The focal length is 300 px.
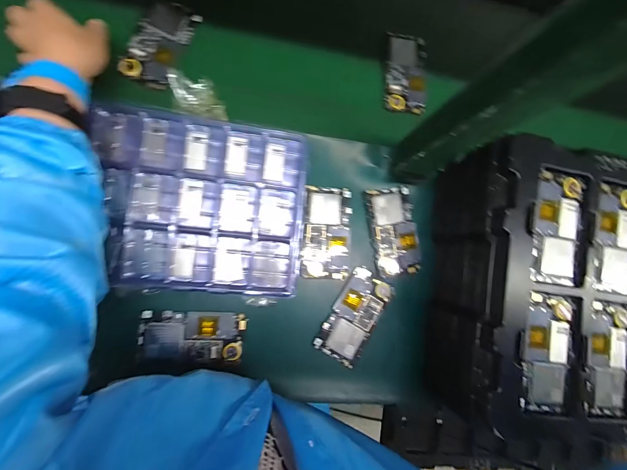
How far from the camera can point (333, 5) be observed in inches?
23.70

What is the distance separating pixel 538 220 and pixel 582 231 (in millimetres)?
63

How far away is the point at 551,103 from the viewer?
229 mm

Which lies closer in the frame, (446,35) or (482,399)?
(482,399)

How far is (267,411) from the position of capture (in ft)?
0.855

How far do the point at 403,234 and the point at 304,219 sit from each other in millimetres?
144

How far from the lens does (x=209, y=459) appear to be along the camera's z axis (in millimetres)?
207

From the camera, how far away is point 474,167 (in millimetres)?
378

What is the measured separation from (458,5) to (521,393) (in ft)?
1.905

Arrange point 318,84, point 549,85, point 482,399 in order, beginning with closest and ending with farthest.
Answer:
point 549,85 → point 482,399 → point 318,84

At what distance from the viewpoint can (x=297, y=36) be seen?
0.675 m

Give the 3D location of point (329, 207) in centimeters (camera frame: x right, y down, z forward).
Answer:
(2.2, -3.8, 41.6)

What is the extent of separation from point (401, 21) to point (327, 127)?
0.265 meters

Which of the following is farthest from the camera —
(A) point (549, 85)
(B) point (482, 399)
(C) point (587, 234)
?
(C) point (587, 234)

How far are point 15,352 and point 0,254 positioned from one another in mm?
75

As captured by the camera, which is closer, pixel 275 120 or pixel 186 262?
pixel 186 262

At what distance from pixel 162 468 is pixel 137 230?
0.242 metres

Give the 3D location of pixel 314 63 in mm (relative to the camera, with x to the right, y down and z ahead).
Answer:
(1, -271, 477)

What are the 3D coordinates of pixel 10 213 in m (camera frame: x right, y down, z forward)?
(-0.224, -0.016, 0.223)

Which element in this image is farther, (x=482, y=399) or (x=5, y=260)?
(x=482, y=399)

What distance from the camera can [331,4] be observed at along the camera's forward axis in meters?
0.602

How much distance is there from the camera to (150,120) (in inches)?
13.75

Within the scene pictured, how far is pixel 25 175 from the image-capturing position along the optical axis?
236 mm
